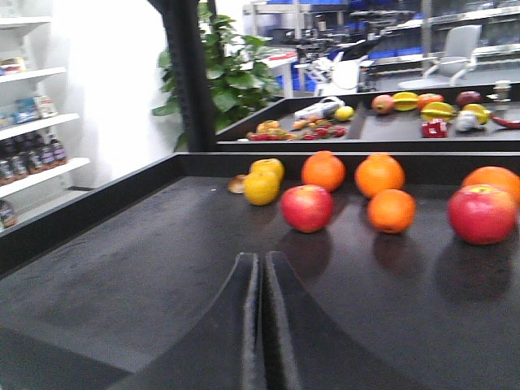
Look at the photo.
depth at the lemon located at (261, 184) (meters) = 0.887
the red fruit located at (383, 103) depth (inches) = 61.4
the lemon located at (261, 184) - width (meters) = 0.079
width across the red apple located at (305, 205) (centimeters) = 9.4
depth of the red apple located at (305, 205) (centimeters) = 72.0
